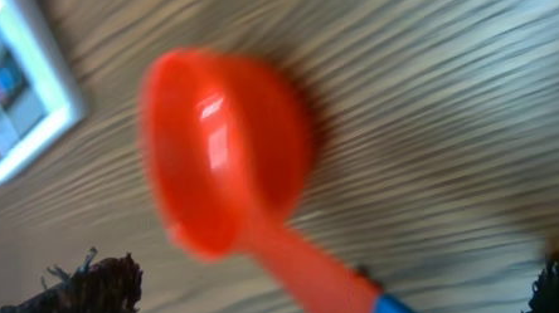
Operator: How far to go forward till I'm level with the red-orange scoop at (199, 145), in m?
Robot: The red-orange scoop at (199, 145): 0.056 m.
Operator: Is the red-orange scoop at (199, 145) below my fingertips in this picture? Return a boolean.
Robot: False.
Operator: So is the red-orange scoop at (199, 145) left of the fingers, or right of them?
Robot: Left, I think.
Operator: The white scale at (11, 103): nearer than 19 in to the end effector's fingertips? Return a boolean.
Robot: true
